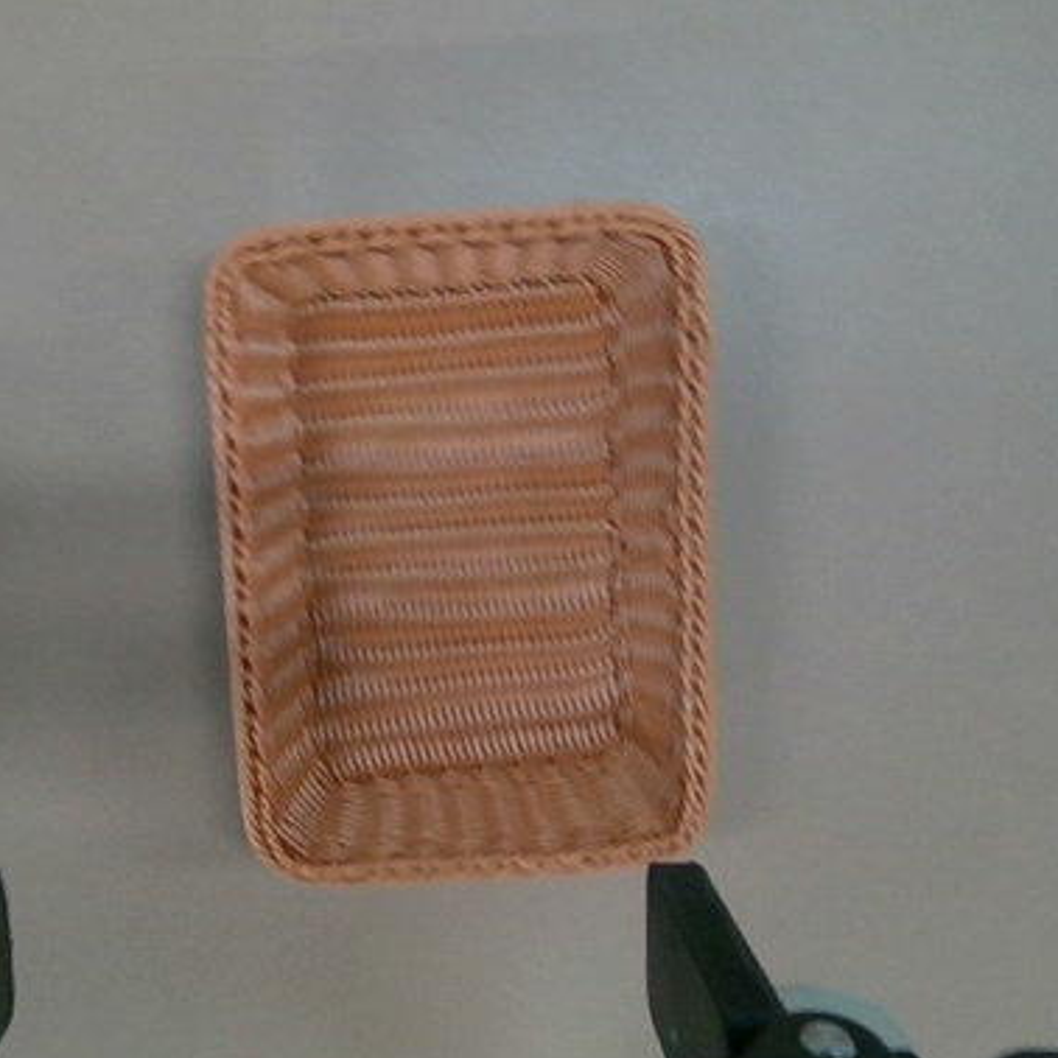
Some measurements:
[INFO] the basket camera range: 58.7 centimetres
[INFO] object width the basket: 24.1 centimetres
